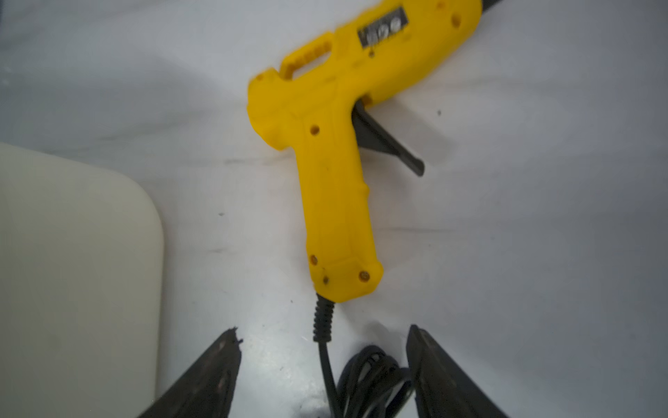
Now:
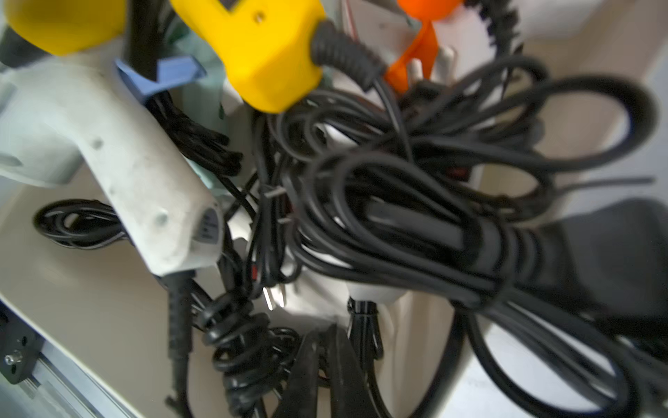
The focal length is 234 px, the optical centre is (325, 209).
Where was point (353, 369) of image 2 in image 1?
on the gripper
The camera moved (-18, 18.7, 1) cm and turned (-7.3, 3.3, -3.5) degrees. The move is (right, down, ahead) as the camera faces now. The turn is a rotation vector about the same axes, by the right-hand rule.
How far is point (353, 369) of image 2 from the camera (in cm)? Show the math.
In image 1: it moves with the camera, so can't triangulate
Depth ≈ 7.1 cm
